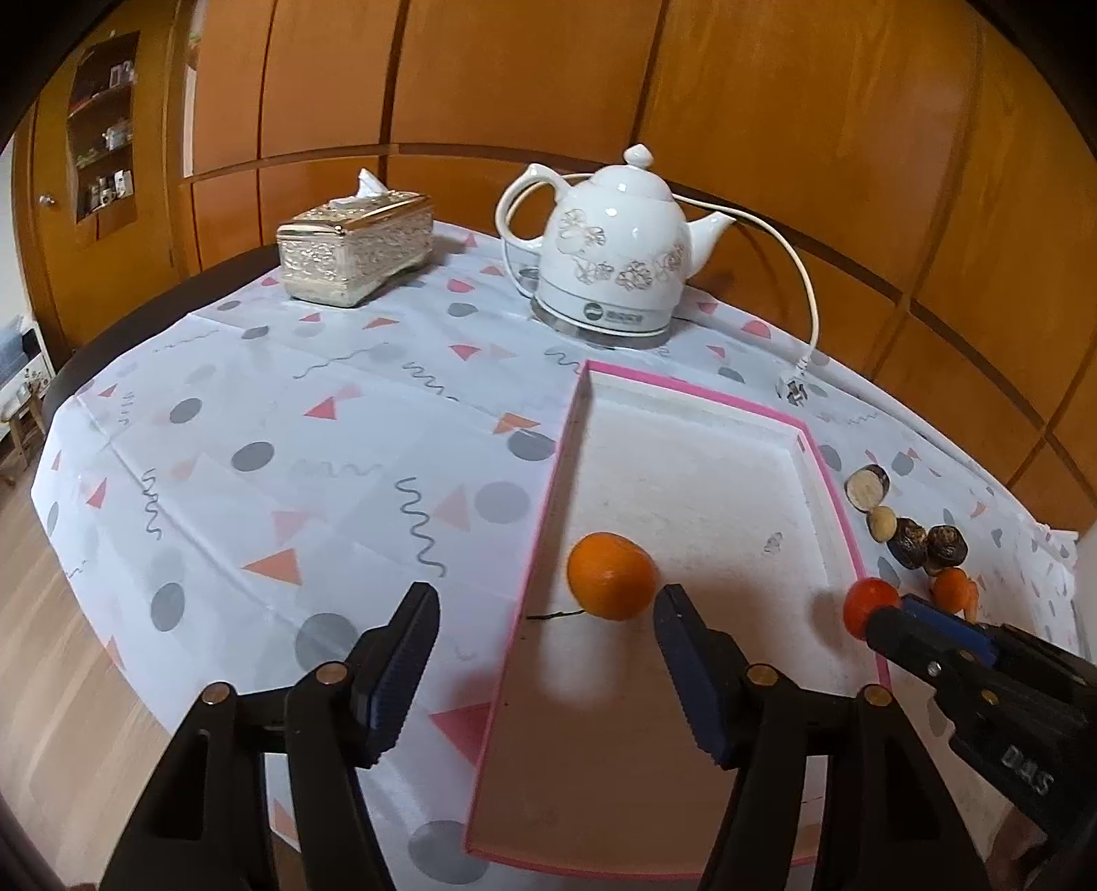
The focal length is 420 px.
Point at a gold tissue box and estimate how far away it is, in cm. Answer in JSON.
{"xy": [357, 254], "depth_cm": 35.5}
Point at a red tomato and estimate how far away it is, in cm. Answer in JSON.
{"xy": [869, 607], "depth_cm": 12.8}
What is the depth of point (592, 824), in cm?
12.0
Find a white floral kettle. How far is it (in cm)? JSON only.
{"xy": [612, 271], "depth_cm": 33.6}
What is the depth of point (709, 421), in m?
0.308
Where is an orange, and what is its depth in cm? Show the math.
Position in the image: (611, 576)
Endpoints: (602, 619), (621, 535)
Size in pixels = sqrt((621 - 602)**2 + (619 - 535)**2) = 86 px
True size ~ 3.7 cm
Depth = focal length * true size / size in pixels = 420 * 3.7 / 86 = 18.1 cm
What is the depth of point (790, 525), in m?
0.249
